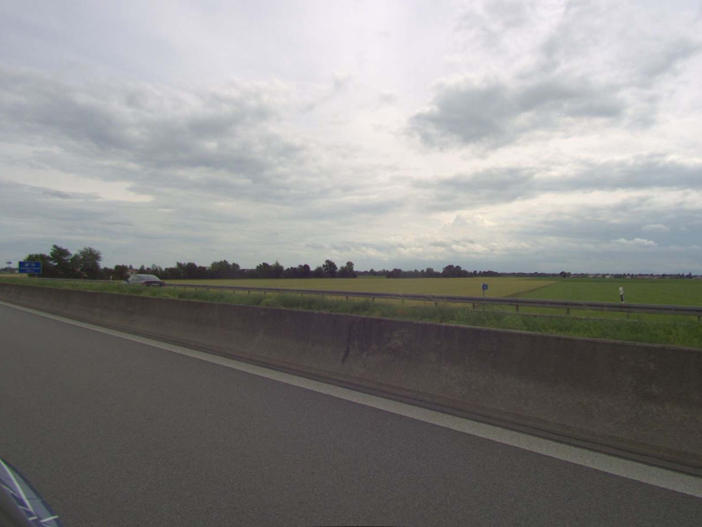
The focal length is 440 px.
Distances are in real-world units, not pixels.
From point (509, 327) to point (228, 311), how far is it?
5236 millimetres

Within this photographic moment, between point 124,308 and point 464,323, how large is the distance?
9.76 m

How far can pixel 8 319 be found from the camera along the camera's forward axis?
45.2 feet

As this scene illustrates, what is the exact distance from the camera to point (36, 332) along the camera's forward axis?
36.0 feet

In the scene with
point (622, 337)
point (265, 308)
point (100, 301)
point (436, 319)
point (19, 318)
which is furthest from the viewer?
point (19, 318)

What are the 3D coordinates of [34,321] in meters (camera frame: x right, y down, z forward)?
(-9.33, 1.67, 13.18)

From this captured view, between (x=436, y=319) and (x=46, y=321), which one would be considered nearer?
(x=436, y=319)

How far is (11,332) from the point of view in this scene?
36.2 feet

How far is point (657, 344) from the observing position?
3553 millimetres

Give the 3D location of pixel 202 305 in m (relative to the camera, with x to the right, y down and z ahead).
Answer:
(-2.95, 0.81, 8.79)

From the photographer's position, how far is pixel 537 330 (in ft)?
15.1

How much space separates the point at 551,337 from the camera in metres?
4.10

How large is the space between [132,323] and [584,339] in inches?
396

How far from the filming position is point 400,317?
19.1ft

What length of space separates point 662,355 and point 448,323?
94.4 inches

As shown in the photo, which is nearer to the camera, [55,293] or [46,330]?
[46,330]

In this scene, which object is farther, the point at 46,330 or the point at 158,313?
the point at 46,330

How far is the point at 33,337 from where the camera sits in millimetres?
9973

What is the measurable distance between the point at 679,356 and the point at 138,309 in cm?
1082

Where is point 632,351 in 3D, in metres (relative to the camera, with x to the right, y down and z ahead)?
(2.41, 0.73, 3.69)

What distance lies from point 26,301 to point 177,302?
14.0 metres

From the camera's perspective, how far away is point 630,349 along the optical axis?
12.1ft

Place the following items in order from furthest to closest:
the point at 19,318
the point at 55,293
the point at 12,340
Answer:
the point at 55,293, the point at 19,318, the point at 12,340
